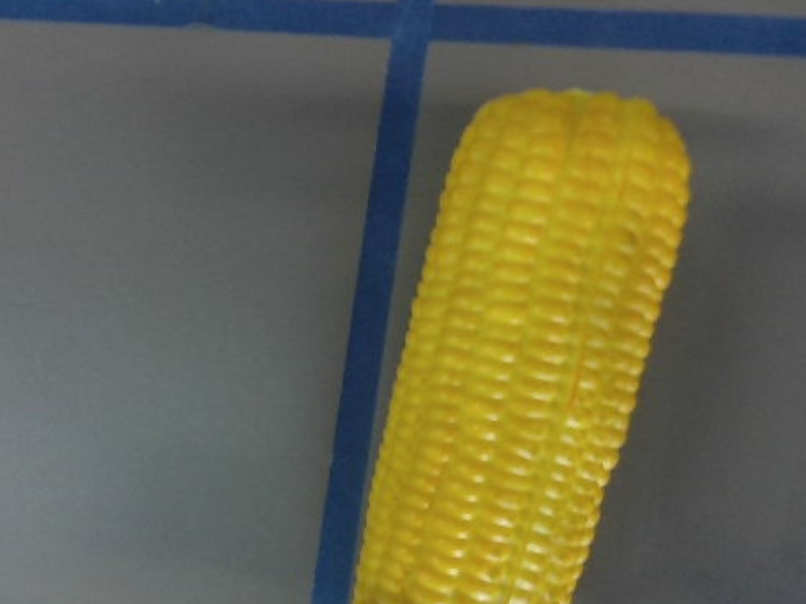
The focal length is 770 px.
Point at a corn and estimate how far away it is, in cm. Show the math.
Location: (553, 252)
Endpoints: (390, 412), (609, 470)
Span in the image = √((609 − 390)² + (470 − 412)²) = 227 px
True span ≈ 5.0 cm
Depth = focal length × true span / span in the image = 770 × 5.0 / 227 = 17.0 cm
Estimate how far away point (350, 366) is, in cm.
20.9
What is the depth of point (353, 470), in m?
0.209
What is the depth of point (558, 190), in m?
0.157
